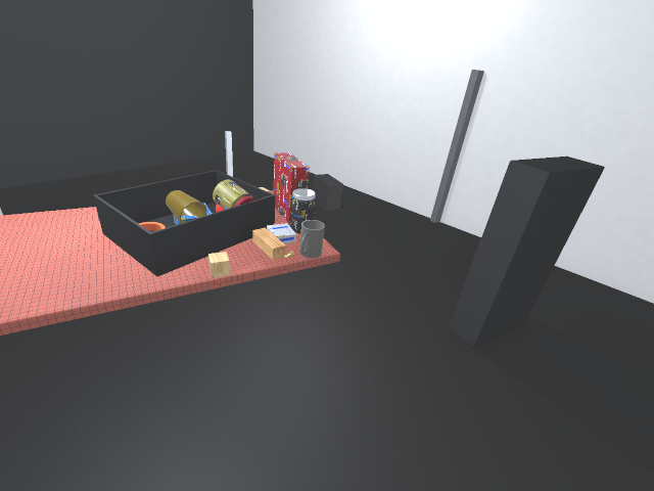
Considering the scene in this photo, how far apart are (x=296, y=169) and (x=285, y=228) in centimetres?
19.3

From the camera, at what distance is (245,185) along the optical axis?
1.133 m

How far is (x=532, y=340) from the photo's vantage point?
209.3 centimetres

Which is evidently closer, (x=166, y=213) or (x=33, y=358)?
(x=166, y=213)

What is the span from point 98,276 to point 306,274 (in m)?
1.690

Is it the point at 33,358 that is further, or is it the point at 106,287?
the point at 33,358

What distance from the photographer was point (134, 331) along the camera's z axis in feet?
5.983

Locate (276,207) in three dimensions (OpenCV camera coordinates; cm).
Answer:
(-18.8, -14.3, 126.2)

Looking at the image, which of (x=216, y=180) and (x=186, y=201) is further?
(x=216, y=180)

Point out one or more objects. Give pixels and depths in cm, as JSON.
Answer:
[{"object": "block", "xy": [269, 243], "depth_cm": 96.1}, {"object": "mug", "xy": [312, 238], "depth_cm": 95.8}, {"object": "jar", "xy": [230, 194], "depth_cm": 99.2}]

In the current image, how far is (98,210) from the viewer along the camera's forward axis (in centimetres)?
94.5

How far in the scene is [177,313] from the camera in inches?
77.87

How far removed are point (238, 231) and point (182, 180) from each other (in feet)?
0.990

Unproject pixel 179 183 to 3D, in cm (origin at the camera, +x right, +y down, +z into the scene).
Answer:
(-48.6, -20.4, 111.5)

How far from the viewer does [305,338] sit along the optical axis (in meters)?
1.912

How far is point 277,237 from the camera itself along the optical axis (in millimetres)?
1024

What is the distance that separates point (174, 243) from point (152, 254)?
0.055m

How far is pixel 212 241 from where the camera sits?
0.936m
